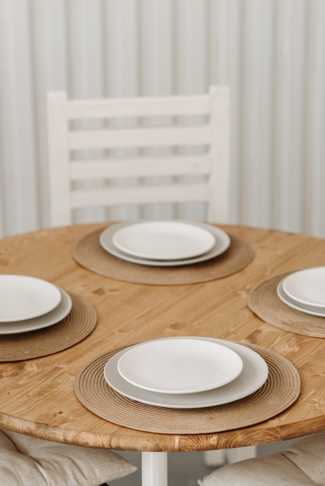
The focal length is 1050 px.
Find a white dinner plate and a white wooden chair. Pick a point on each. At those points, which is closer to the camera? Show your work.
White dinner plate: at (202, 398), depth ≈ 161.0 cm
White wooden chair: at (141, 164), depth ≈ 274.2 cm
Comparison: 161.0 < 274.2
Answer: white dinner plate
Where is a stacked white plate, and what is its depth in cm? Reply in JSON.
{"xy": [185, 372], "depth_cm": 168.1}
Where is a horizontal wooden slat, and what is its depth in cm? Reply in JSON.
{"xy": [138, 107], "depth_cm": 269.3}
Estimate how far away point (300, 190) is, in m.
3.656
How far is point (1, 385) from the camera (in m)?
1.683
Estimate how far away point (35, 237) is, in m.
2.373
